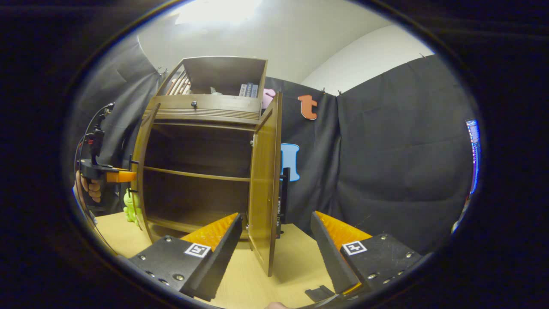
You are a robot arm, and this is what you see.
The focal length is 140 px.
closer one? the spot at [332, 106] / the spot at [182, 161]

the spot at [182, 161]

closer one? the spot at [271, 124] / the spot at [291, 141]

the spot at [271, 124]

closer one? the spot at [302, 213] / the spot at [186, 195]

the spot at [186, 195]

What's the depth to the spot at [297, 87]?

roughly 1157 millimetres

